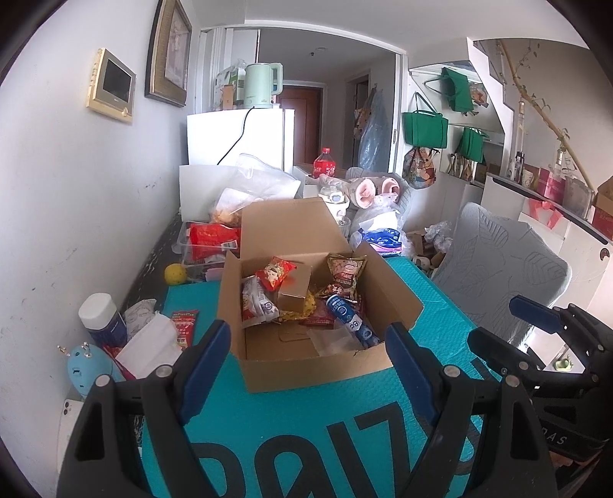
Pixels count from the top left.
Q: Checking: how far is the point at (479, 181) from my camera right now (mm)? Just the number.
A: 2283
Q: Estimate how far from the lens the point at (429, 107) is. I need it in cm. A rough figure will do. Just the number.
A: 161
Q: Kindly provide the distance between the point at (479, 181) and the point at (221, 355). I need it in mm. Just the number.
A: 3311
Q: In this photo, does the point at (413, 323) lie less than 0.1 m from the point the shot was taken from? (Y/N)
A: N
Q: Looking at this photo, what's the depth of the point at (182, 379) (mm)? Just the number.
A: 67
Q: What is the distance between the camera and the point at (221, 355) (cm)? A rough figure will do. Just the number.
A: 10
